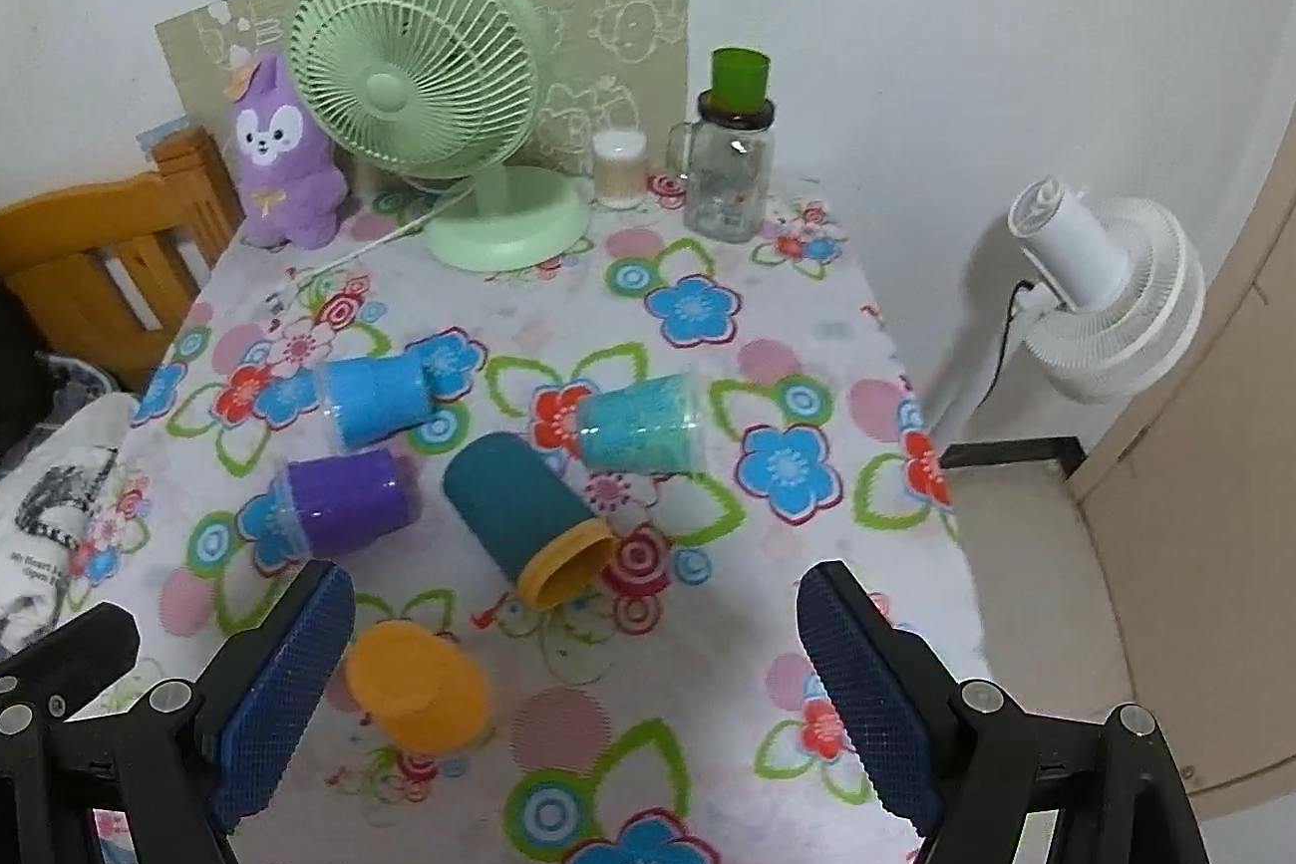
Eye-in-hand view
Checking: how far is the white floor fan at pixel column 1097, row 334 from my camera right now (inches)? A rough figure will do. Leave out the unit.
21
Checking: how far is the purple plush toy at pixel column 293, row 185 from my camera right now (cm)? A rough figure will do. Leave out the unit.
58
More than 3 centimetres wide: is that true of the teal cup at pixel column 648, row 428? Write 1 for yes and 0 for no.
1
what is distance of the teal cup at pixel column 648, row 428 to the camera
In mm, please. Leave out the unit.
386
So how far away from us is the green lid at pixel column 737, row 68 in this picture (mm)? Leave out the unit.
456
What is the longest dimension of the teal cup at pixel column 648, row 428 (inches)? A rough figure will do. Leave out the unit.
3
